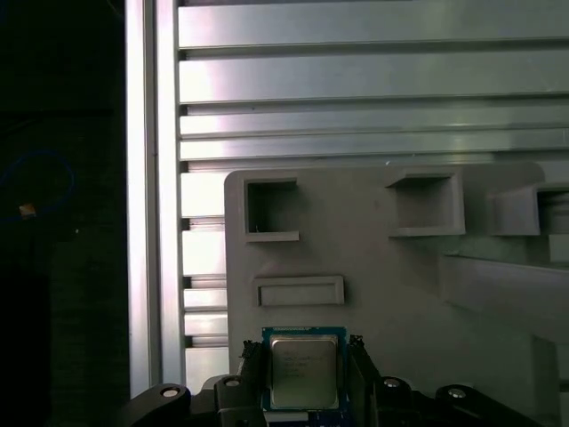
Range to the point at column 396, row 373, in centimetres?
About 23.2 centimeters

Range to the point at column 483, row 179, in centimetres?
About 23.7 centimeters

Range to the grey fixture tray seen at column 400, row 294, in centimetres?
About 23.4 centimeters

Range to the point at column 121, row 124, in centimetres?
About 111.6 centimeters

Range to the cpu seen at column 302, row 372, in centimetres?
About 14.7 centimeters

